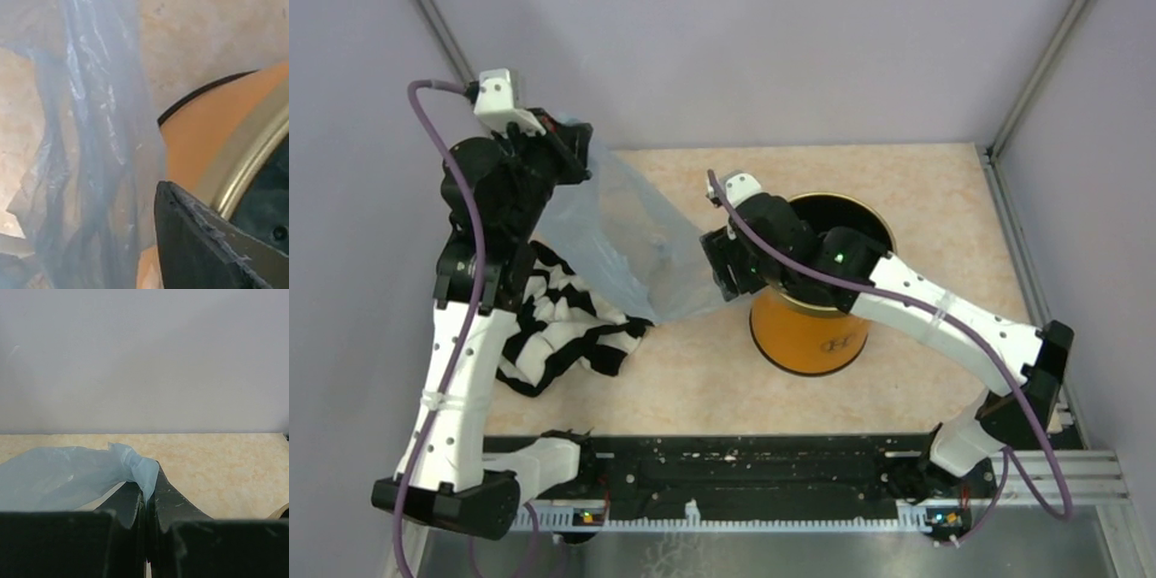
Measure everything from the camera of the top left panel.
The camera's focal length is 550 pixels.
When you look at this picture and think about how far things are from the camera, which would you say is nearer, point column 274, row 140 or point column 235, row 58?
Point column 274, row 140.

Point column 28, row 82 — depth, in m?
0.401 meters.

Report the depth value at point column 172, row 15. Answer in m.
0.409 meters.

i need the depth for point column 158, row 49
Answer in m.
0.408 meters.

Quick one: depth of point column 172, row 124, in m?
0.372 meters.

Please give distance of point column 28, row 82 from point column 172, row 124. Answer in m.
0.113 meters.

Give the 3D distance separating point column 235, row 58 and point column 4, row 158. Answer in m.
0.186 meters.

